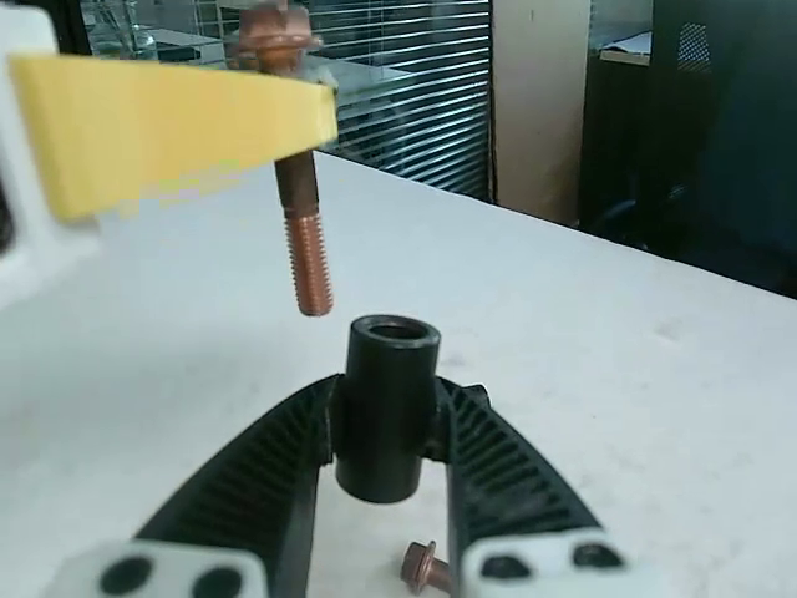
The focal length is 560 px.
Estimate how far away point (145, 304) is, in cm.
38.5
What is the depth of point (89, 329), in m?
0.360
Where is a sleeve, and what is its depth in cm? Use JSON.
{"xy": [392, 355], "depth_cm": 11.7}
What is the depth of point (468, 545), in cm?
8.1
